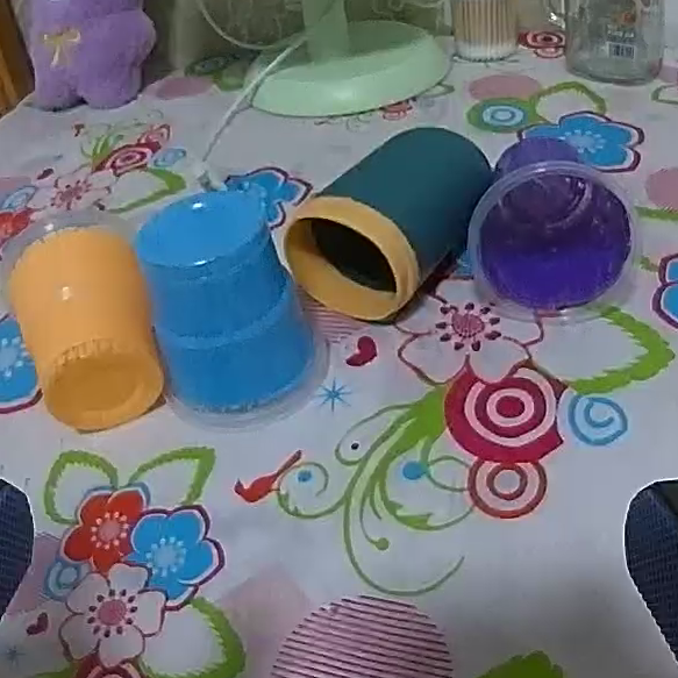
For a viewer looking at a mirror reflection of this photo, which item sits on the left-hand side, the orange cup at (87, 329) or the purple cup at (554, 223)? the purple cup
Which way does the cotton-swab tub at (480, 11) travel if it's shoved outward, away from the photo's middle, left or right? right
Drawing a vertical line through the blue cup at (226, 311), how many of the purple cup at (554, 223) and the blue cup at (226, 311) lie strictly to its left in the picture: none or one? none
